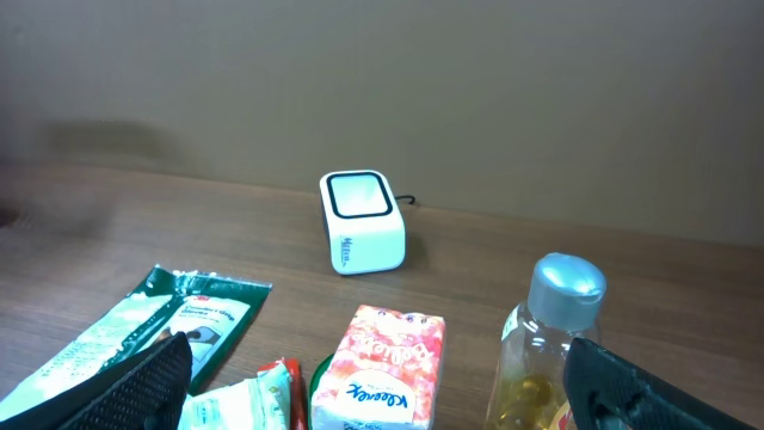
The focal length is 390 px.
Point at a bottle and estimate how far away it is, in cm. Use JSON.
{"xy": [553, 318], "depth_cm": 17.6}
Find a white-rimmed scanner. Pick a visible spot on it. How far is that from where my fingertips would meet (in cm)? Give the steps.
Where the fingertips would meet: pixel (377, 356), depth ~ 9.5 cm
White-rimmed scanner: pixel (364, 227), depth ~ 44.3 cm
Forward = object depth - fingertip depth = 44.3 - 9.5 = 34.8 cm
Right of the fingertips ~ -1.5 cm
Down from the fingertips ~ -1.9 cm
Distance = sqrt(forward**2 + right**2 + down**2) = sqrt(34.8**2 + (-1.5)**2 + (-1.9)**2) = 34.9 cm
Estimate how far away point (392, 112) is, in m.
0.592
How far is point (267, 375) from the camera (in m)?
0.281
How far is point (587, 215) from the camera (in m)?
0.584
